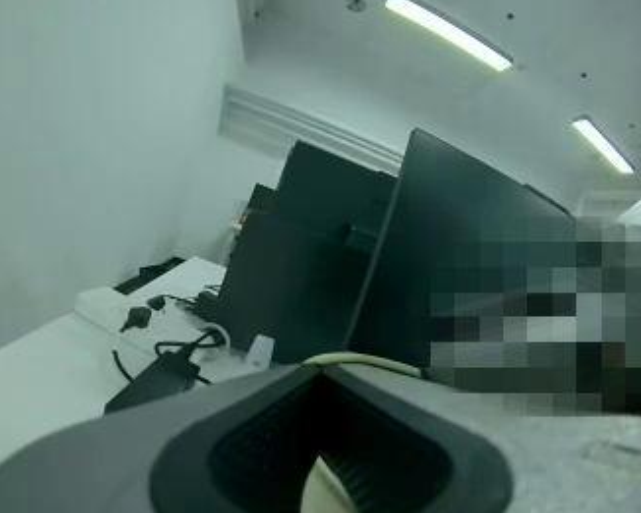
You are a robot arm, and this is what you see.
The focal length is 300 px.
Prompt: Please tell me whether pixel (571, 77) or pixel (447, 85) is farther from the camera.
A. pixel (571, 77)
B. pixel (447, 85)
Response: B

Prompt: Which sits in front relative to the camera, pixel (500, 116) or pixel (290, 401)?
A. pixel (290, 401)
B. pixel (500, 116)
Response: A

Prompt: Depth estimate for pixel (177, 34), please.
A. 45 cm
B. 77 cm
C. 132 cm
Response: C

Prompt: Pixel (223, 173): more than 800 cm from the lens or not?
A. No
B. Yes
Response: A

Prompt: From the camera, how far is pixel (577, 183)?
A. 651 cm
B. 104 cm
C. 353 cm
D. 192 cm
Response: C

Prompt: For the log: distance between pixel (500, 116) and pixel (577, 183)?
A. 91 cm
B. 170 cm
Response: B

Prompt: distance pixel (447, 85) and pixel (571, 77)
A. 141 cm
B. 88 cm
Response: A

